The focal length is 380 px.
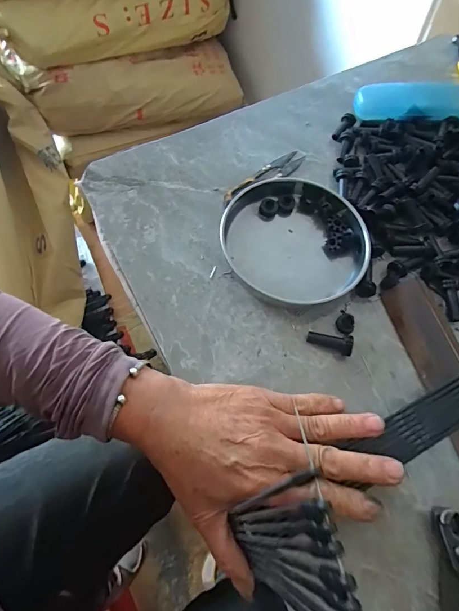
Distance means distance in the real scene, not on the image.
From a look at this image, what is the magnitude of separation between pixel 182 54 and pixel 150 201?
34.97 inches

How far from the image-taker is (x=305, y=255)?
0.38 m

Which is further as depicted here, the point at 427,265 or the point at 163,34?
the point at 163,34

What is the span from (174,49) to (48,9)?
1.157 feet

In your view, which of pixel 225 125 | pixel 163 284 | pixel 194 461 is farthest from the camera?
pixel 225 125

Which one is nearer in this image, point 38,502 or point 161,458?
point 161,458

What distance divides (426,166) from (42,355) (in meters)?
0.43

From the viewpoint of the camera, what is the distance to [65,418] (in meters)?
0.28

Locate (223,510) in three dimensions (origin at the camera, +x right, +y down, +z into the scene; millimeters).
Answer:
(-5, 137, 283)

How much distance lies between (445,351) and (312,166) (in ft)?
0.79

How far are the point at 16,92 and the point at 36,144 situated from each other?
0.459 feet

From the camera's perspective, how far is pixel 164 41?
961 millimetres

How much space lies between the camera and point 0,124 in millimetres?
954

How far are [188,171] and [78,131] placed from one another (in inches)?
32.54

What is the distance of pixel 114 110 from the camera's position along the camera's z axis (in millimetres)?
993

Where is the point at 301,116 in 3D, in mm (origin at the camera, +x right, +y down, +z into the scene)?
(94, -249, 464)

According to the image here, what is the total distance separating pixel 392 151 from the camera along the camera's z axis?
1.415 feet

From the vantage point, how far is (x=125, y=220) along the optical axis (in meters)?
0.39

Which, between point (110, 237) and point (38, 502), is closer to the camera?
point (110, 237)

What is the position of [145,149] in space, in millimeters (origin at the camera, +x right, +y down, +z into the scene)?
(-101, -190, 428)

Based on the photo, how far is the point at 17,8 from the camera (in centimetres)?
76.4

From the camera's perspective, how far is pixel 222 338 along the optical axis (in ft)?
1.14

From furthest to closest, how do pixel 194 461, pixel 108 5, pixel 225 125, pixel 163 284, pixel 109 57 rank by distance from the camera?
1. pixel 109 57
2. pixel 108 5
3. pixel 225 125
4. pixel 163 284
5. pixel 194 461
